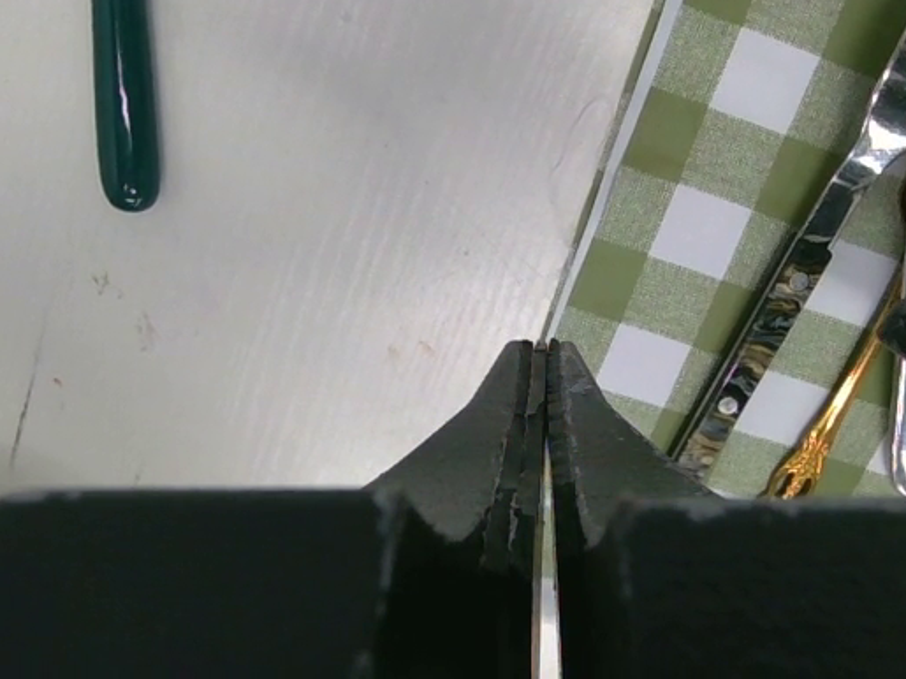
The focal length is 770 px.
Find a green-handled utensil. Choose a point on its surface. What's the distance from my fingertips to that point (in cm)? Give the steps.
Where the fingertips would meet: at (548, 361), depth ~ 14.9 cm
Green-handled utensil: at (127, 64), depth ~ 21.1 cm
Ahead = object depth - fingertip depth = 21.1 - 14.9 = 6.2 cm
Right of the fingertips ~ -11.8 cm
Down from the fingertips ~ -7.5 cm
Straight-line distance = sqrt(ahead**2 + right**2 + down**2) = sqrt(6.2**2 + (-11.8)**2 + (-7.5)**2) = 15.3 cm
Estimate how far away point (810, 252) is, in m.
0.23
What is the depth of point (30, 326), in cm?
24.5
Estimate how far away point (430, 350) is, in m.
0.25
